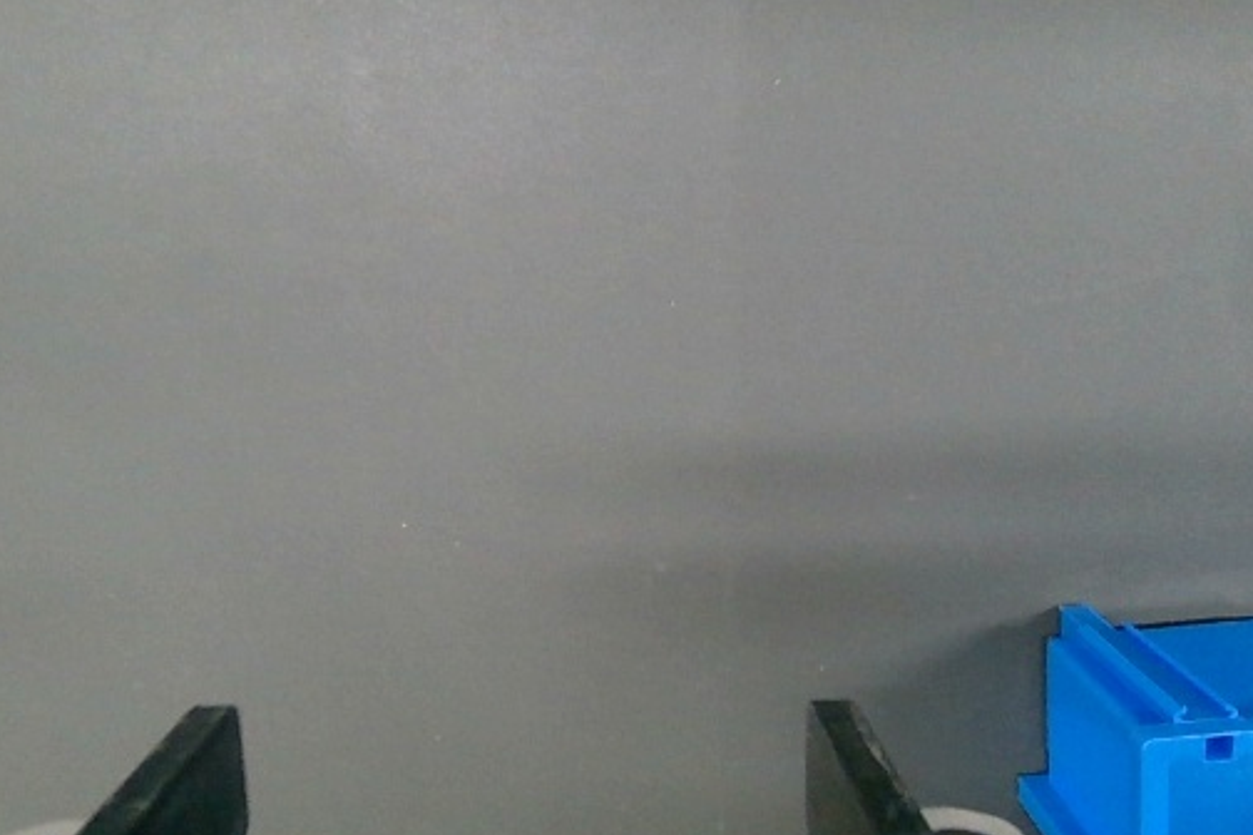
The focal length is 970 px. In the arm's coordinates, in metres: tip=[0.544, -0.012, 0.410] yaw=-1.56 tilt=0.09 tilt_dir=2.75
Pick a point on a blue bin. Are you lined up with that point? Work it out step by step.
Blue bin: at (1214, 741)
Spot straight below the gripper: (595, 392)
Offset right in the picture ~ 0.293 m
Offset up in the picture ~ -0.150 m
Picture right, in the arm's axes = (cos(yaw), sin(yaw)) = (cos(-1.56), sin(-1.56)) = (0.011, -1.000)
Picture up, in the arm's axes = (-sin(yaw), cos(yaw)) = (1.000, 0.011)
Move = offset right * picture right + offset up * picture up = 0.293 * (0.011, -1.000) + (-0.150) * (1.000, 0.011) = (-0.147, -0.295) m
New position = tip + move = (0.544, -0.012) + (-0.147, -0.295) = (0.397, -0.307) m
Length of the move = sqrt((-0.147)**2 + (-0.295)**2) = 0.330 m
Lined up (within 0.02 m)? 0.330 >= 0.02, so no
